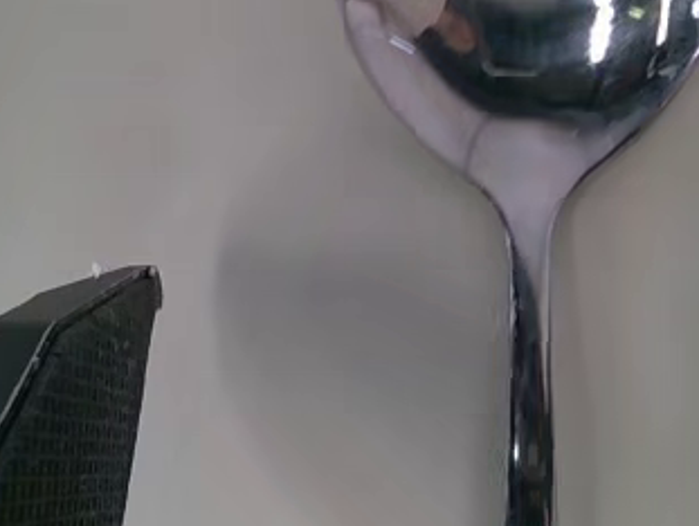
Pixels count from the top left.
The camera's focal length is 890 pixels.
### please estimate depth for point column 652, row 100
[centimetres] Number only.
10.5

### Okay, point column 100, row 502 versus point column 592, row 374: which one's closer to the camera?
point column 100, row 502

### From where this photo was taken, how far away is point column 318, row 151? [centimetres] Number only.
11.6

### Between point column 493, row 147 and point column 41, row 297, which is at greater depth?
point column 493, row 147

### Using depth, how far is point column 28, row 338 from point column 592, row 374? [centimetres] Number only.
6.6

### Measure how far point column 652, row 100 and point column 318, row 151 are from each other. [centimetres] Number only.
4.2

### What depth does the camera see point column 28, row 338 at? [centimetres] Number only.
7.4

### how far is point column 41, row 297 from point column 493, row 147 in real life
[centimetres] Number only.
5.5

